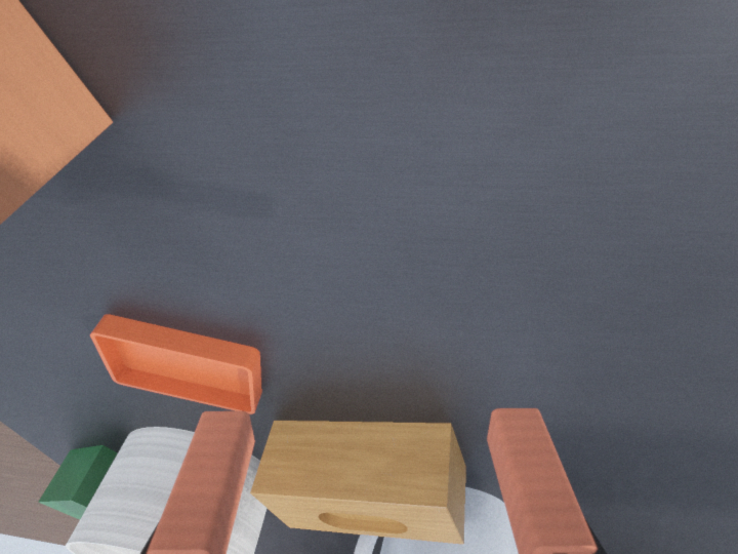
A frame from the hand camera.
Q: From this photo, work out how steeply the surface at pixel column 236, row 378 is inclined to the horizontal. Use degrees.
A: 0
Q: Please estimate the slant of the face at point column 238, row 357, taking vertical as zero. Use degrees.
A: 0
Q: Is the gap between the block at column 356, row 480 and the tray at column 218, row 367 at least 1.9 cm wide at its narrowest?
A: yes
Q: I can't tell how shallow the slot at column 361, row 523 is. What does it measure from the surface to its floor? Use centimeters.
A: 0.6
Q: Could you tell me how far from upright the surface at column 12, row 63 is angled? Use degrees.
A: 0
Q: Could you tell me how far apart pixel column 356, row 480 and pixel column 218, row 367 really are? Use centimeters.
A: 9.0
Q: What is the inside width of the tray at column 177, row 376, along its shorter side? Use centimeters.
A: 4.3
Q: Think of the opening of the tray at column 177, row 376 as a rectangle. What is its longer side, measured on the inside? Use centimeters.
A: 7.3
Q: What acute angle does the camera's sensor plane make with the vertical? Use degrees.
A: 43
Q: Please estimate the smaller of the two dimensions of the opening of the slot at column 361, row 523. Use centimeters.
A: 2.6
